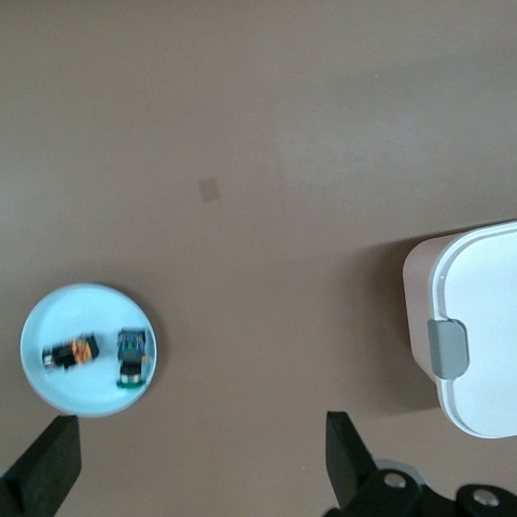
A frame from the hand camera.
The large white rounded-rectangular box located at (490, 290) doesn't move. Which way, right or left, does the light blue plate located at (79, 309) need to travel in the image to reach it?
right

Is the light blue plate located at (79, 309) under 0.1 m wide?
no

